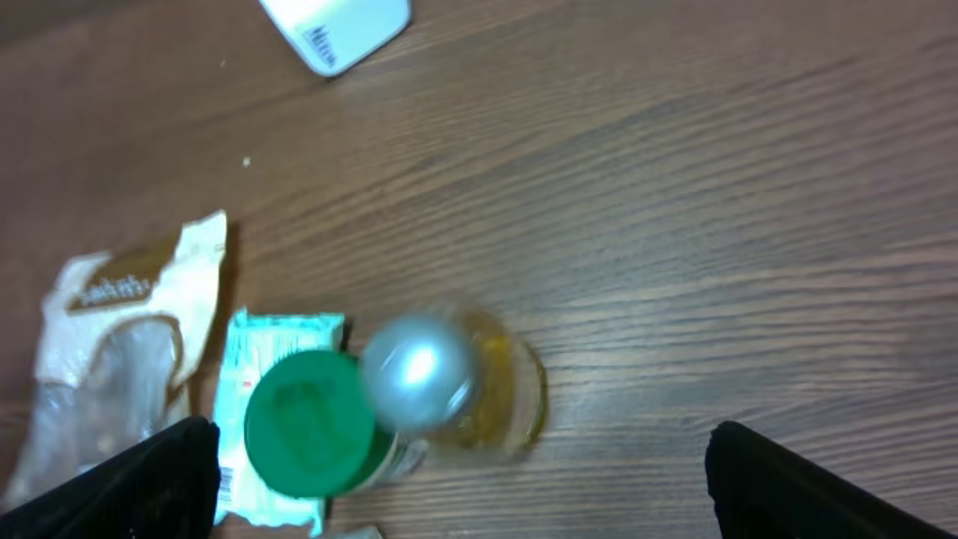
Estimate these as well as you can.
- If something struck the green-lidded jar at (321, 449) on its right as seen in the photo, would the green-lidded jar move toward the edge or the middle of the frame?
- The edge.
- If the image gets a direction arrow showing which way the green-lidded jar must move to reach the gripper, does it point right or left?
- Right.
